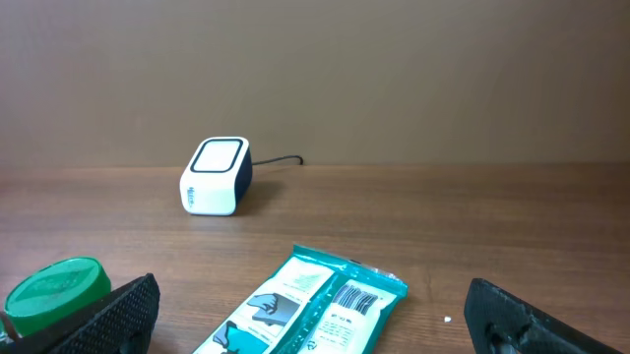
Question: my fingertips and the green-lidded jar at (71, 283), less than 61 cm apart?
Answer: Yep

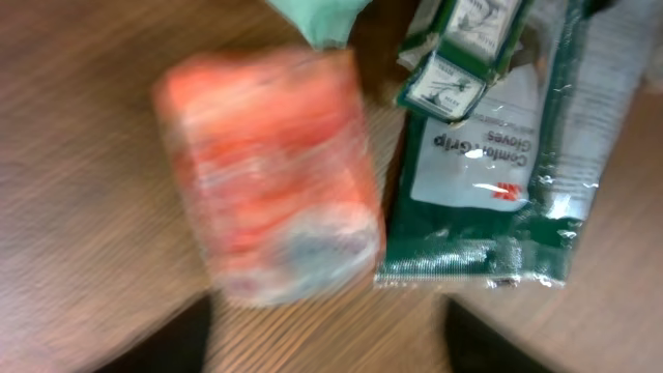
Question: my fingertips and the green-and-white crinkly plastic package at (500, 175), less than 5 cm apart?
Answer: Nope

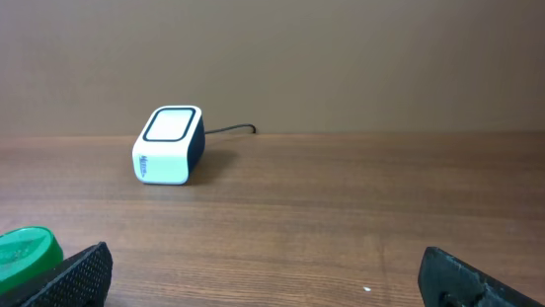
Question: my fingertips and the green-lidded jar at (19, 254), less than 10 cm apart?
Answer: Nope

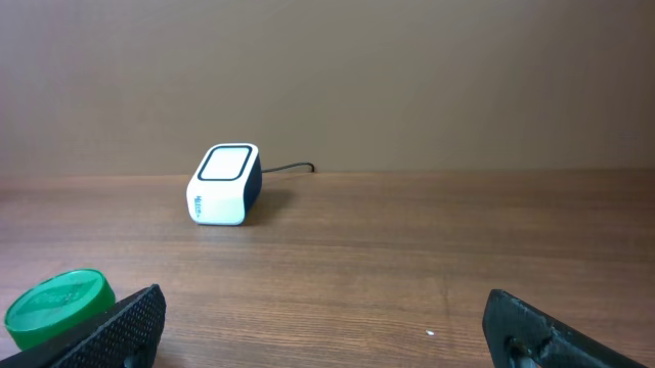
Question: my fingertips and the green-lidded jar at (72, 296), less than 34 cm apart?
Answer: Yep

